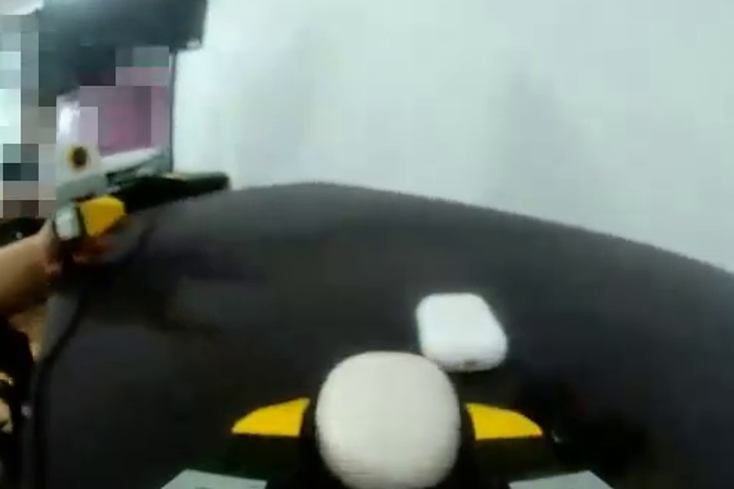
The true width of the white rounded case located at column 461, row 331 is 0.05 meters.
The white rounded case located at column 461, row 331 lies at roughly 0.15 meters from the camera.
